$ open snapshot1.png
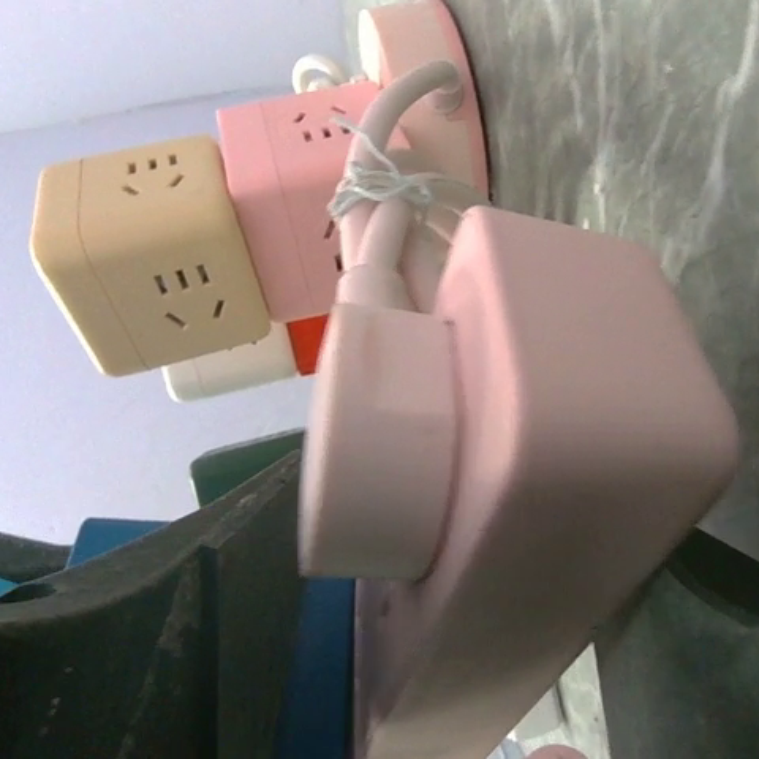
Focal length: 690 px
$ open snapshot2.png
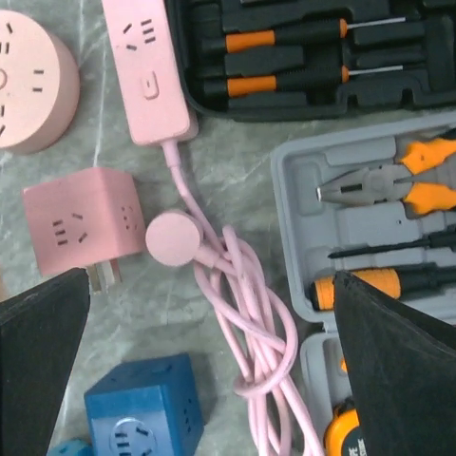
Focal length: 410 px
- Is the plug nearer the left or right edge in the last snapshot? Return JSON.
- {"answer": "left"}
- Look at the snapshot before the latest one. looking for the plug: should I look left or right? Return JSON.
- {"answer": "left"}
